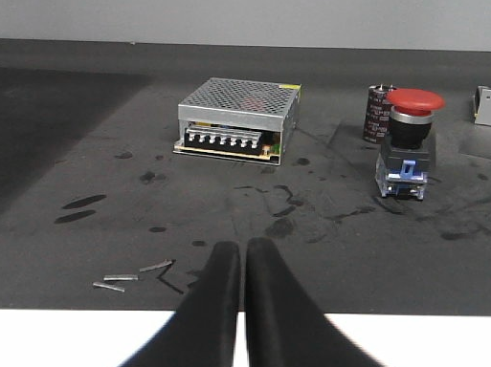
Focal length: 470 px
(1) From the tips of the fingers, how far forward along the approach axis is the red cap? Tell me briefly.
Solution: Close to 8.5 inches.
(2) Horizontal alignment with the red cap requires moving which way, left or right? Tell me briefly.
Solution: Right.
